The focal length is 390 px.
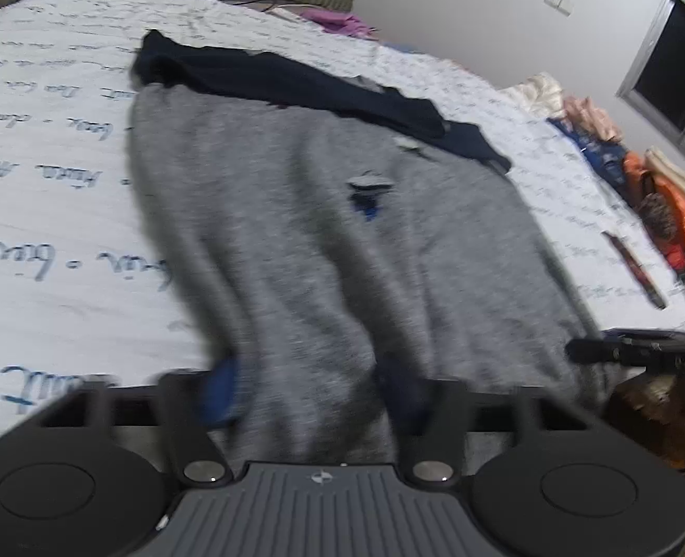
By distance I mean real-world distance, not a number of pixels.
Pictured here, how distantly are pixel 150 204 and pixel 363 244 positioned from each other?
0.371 ft

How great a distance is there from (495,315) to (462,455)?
173 millimetres

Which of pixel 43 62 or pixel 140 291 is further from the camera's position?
pixel 43 62

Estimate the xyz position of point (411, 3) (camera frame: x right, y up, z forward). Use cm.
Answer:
(43.9, 163.5, 188.8)

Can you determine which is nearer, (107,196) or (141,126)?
(107,196)

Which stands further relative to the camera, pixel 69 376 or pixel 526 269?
pixel 526 269

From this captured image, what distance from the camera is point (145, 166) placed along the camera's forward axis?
0.645 feet

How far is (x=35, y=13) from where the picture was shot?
1.133 ft

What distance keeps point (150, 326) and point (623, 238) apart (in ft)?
2.400

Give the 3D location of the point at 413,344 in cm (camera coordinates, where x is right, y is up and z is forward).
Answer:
(3.0, -2.8, 16.3)

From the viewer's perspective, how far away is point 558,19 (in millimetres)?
1607

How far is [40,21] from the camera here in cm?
33.3

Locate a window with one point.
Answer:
[680, 89]

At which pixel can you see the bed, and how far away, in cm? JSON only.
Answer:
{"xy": [12, 209], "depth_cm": 14.0}

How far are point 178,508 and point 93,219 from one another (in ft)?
0.534

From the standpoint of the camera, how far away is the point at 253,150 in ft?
0.845

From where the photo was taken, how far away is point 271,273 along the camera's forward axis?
17.8 cm

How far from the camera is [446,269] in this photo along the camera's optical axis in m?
0.236

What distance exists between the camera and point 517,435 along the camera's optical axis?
0.071m
